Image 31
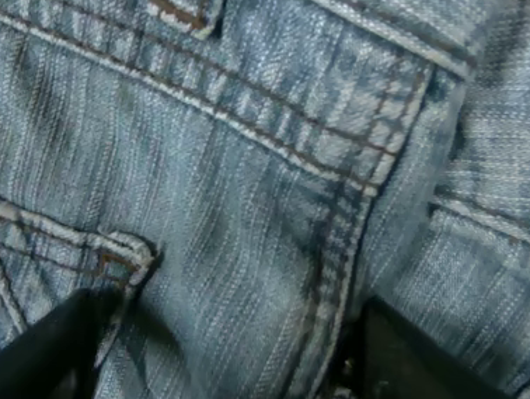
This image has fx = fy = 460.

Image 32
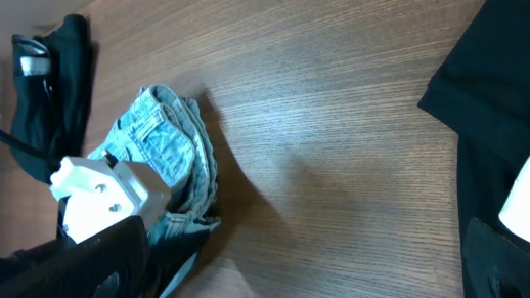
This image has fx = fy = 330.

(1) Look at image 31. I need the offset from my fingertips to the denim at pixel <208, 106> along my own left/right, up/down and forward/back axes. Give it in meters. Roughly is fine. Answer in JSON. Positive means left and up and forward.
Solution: {"left_m": 0.00, "up_m": 0.04, "forward_m": 0.00}
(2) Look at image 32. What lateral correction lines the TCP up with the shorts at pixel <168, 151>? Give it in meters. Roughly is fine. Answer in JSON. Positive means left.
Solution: {"left_m": 0.14}
